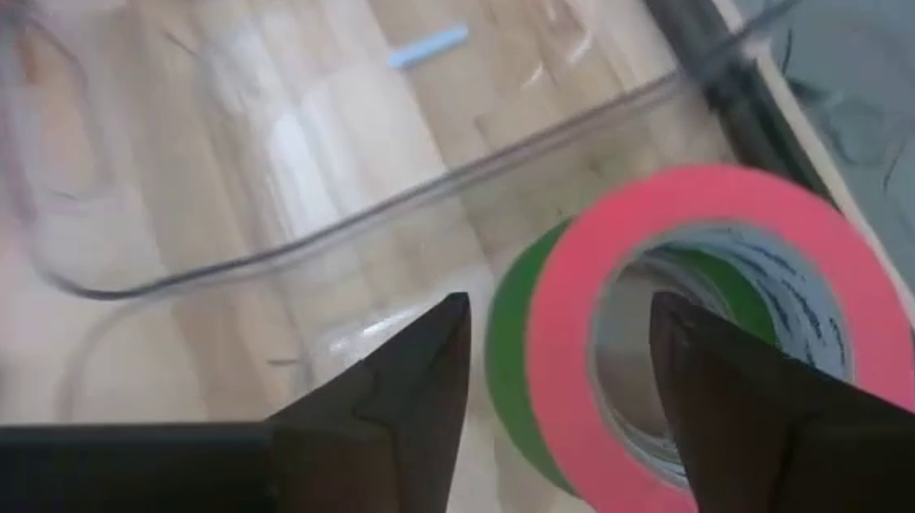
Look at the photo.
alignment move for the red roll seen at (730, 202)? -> right 60 mm and up 2 mm
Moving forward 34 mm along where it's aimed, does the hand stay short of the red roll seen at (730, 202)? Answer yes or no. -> yes
